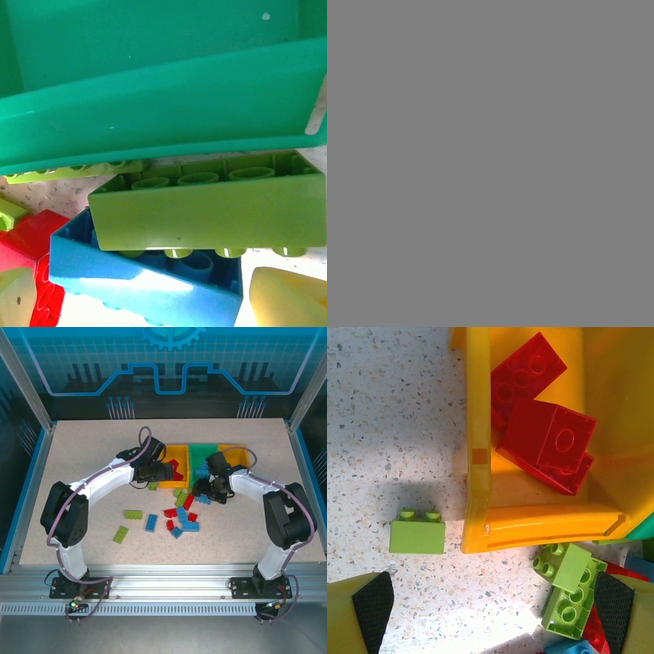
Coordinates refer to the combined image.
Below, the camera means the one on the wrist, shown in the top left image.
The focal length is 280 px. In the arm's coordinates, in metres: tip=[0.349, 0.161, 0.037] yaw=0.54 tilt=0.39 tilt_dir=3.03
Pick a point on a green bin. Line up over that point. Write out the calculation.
Green bin: pixel (122, 108)
Where the gripper would land: (141, 281)
Offset right in the picture ≈ 0.001 m
Offset up in the picture ≈ 0.056 m
Picture right, in the arm's axes = (cos(yaw), sin(yaw)) = (cos(0.54), sin(0.54)) = (0.858, 0.514)
Picture up, in the arm's axes = (-sin(yaw), cos(yaw)) = (-0.514, 0.858)
Move = offset right × picture right + offset up × picture up = 0.001 × (0.858, 0.514) + 0.056 × (-0.514, 0.858) = (-0.028, 0.049) m
New position = tip + move = (0.349, 0.161) + (-0.028, 0.049) = (0.321, 0.210) m
Distance to move = √((-0.028)² + 0.049²) = 0.056 m
Already lined up (within 0.02 m)? 0.056 ≥ 0.02, so no
